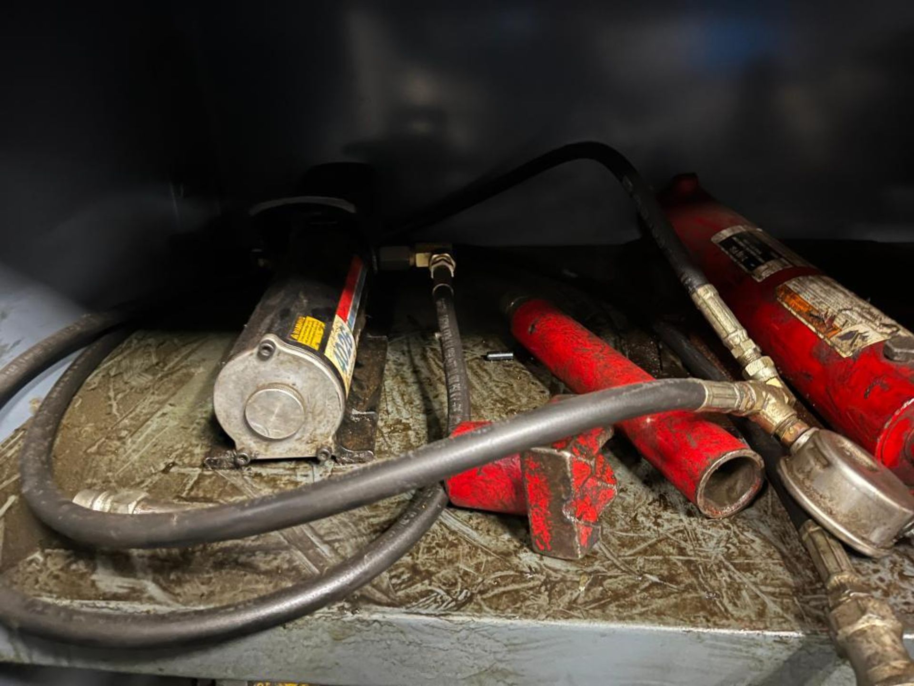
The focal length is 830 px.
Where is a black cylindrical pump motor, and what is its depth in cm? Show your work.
Pixel: (301, 323)
Edge pixels: (265, 457), (339, 164)
Span in the image = sqrt((339 - 265)**2 + (457 - 164)**2) = 302 px
True span ~ 23.0 cm
Depth = focal length * true span / span in the image = 830 * 23.0 / 302 = 63.2 cm
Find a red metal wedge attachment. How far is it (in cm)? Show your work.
Pixel: (545, 489)
Edge pixels: (448, 479), (610, 499)
Span in the image = sqrt((610 - 448)**2 + (499 - 479)**2) = 163 px
True span ~ 10.7 cm
Depth = focal length * true span / span in the image = 830 * 10.7 / 163 = 54.5 cm
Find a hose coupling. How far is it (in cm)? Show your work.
Pixel: (127, 502)
Edge pixels: (73, 498), (205, 506)
Span in the image = sqrt((205 - 73)**2 + (506 - 498)**2) = 132 px
True span ~ 8.8 cm
Depth = focal length * true span / span in the image = 830 * 8.8 / 132 = 55.3 cm
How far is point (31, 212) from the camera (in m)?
0.67
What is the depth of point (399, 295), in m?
0.89
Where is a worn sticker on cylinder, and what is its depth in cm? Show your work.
Pixel: (835, 314)
Edge pixels: (779, 286), (890, 337)
Span in the image = sqrt((890 - 779)**2 + (337 - 286)**2) = 122 px
True span ~ 9.7 cm
Depth = focal length * true span / span in the image = 830 * 9.7 / 122 = 66.0 cm
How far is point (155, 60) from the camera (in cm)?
84.0
